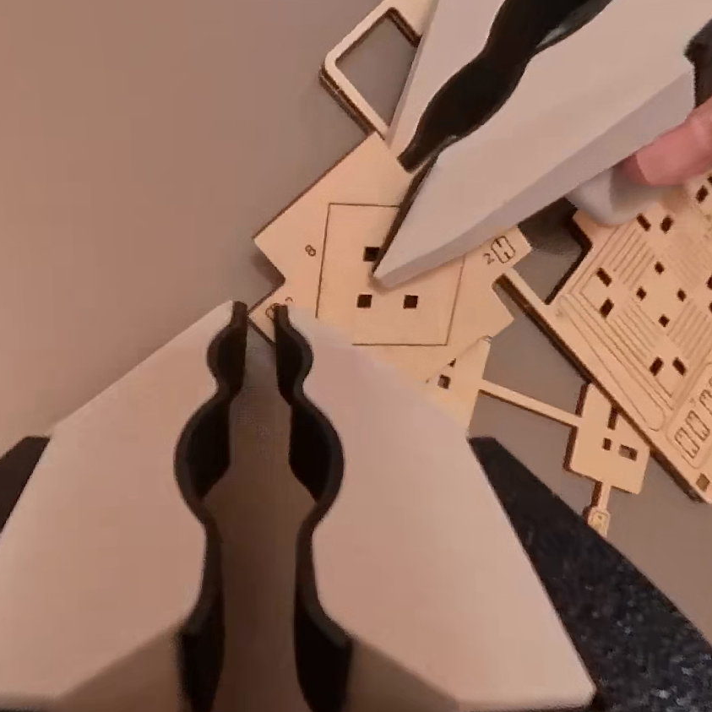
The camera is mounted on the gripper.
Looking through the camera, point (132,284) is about 0.150 meters away.
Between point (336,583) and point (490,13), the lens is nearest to point (336,583).
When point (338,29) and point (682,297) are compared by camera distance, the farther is point (682,297).
